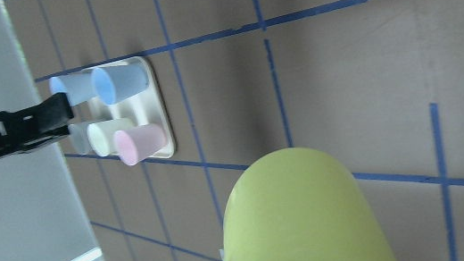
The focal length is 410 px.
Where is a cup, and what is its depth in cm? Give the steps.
Location: (139, 143)
Edge pixels: (116, 149), (167, 138)
Span in pixels = sqrt((167 - 116)^2 + (149 - 138)^2) = 52 px
Physical span: about 10.3 cm
Distance = focal length * physical span / span in pixels = 410 * 10.3 / 52 = 81.2 cm
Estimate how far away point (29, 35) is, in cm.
114.8
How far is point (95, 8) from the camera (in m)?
0.889
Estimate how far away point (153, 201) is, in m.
1.045
